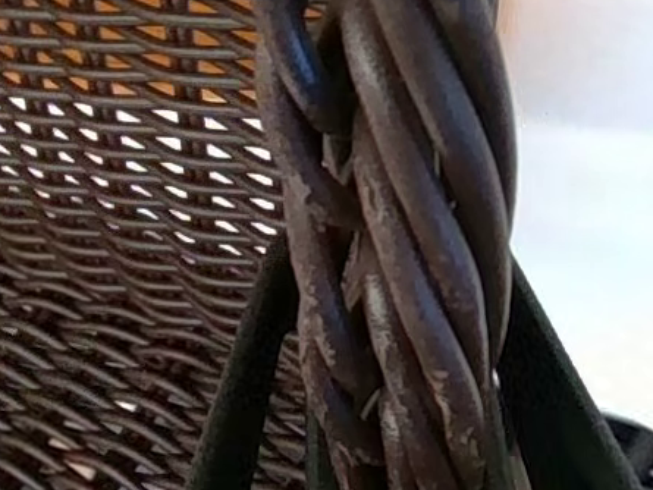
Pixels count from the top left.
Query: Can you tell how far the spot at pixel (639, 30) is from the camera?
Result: Approximately 428 mm.
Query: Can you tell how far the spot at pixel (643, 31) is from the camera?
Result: Approximately 427 mm.
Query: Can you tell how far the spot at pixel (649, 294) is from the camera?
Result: Approximately 455 mm.
